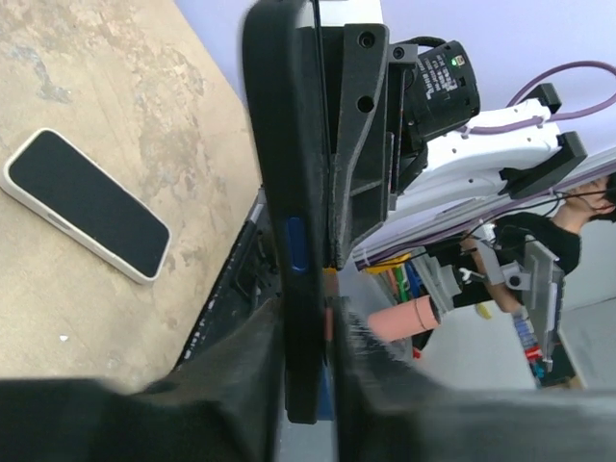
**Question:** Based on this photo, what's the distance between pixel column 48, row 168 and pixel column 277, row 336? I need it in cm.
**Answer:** 32.0 cm.

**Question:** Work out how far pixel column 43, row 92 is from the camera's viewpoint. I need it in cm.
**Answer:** 38.6 cm.

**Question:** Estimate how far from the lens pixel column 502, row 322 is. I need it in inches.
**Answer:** 107.7 in.

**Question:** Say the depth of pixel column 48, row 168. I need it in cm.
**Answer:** 34.5 cm.

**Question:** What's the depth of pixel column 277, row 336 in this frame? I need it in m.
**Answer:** 0.109 m.

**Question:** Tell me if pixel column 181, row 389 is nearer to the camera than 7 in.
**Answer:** Yes.

